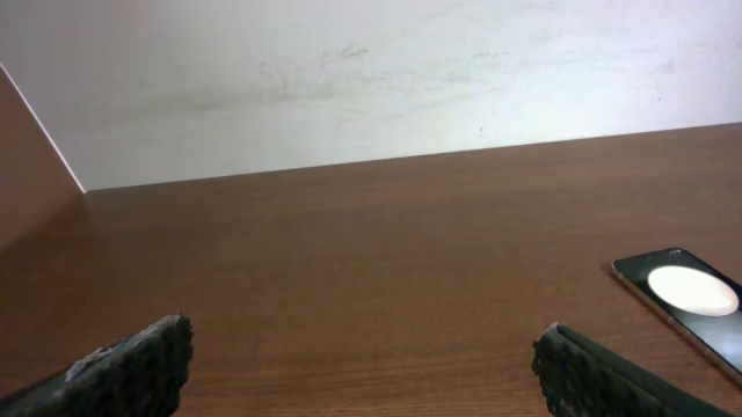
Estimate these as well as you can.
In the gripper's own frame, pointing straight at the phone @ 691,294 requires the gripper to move down.
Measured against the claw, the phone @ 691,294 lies right.
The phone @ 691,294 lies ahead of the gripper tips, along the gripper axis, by 161 millimetres.
